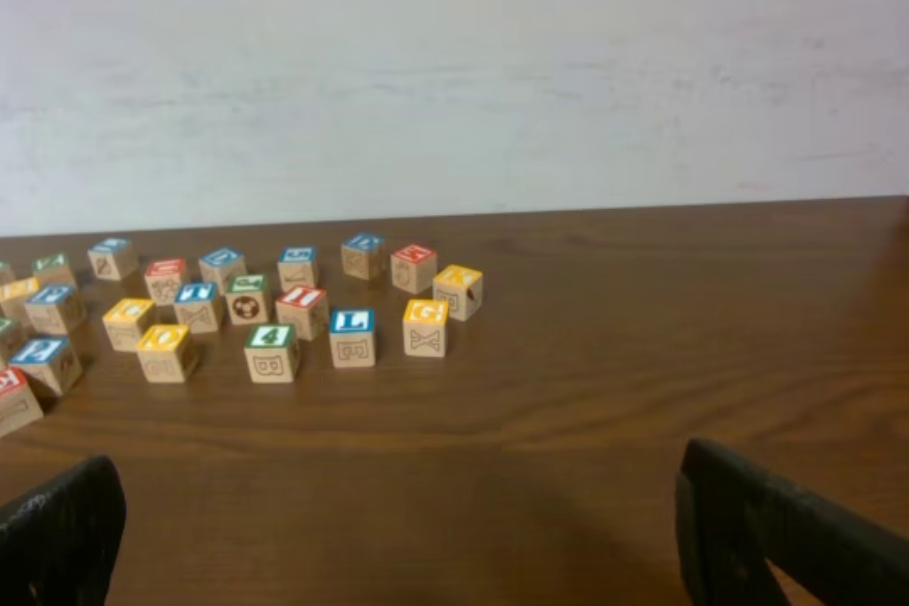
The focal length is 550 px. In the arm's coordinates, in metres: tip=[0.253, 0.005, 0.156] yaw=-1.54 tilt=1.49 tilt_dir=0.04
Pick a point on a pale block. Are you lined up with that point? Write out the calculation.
Pale block: at (130, 318)
Where the gripper would land if lowered vertically: below the image
Gap right in the image ≈ -0.207 m
Gap up in the image ≈ 0.287 m
Image right, in the arm's axes = (cos(yaw), sin(yaw)) = (cos(-1.54), sin(-1.54)) = (0.031, -1.000)
Image up, in the arm's axes = (-sin(yaw), cos(yaw)) = (1.000, 0.031)
Move = gap right × image right + gap up × image up = -0.207 × (0.031, -1.000) + 0.287 × (1.000, 0.031) = (0.281, 0.216) m
Goal = tip + move = (0.253, 0.005) + (0.281, 0.216) = (0.534, 0.221) m
Length of the move = √(0.281² + 0.216²) = 0.354 m
Lined up (within 0.02 m)? 0.354 ≥ 0.02, so no
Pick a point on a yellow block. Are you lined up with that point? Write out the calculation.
Yellow block: at (425, 312)
Where the gripper would land if lowered vertically: below the image
Gap right in the image ≈ 0.015 m
Gap up in the image ≈ 0.276 m
Image right, in the arm's axes = (cos(yaw), sin(yaw)) = (cos(-1.54), sin(-1.54)) = (0.031, -1.000)
Image up, in the arm's axes = (-sin(yaw), cos(yaw)) = (1.000, 0.031)
Move = gap right × image right + gap up × image up = 0.015 × (0.031, -1.000) + 0.276 × (1.000, 0.031) = (0.276, -0.006) m
Goal = tip + move = (0.253, 0.005) + (0.276, -0.006) = (0.529, -0.001) m
Length of the move = √(0.276² + (-0.006)²) = 0.276 m
Lined up (within 0.02 m)? 0.276 ≥ 0.02, so no
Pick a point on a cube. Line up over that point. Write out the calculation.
Cube: at (271, 347)
Where the gripper would land if lowered vertically: below the image
Gap right in the image ≈ -0.091 m
Gap up in the image ≈ 0.242 m
Image right, in the arm's axes = (cos(yaw), sin(yaw)) = (cos(-1.54), sin(-1.54)) = (0.031, -1.000)
Image up, in the arm's axes = (-sin(yaw), cos(yaw)) = (1.000, 0.031)
Move = gap right × image right + gap up × image up = -0.091 × (0.031, -1.000) + 0.242 × (1.000, 0.031) = (0.239, 0.099) m
Goal = tip + move = (0.253, 0.005) + (0.239, 0.099) = (0.492, 0.104) m
Length of the move = √(0.239² + 0.099²) = 0.259 m
Lined up already (within 0.02 m)? 0.259 ≥ 0.02, so no
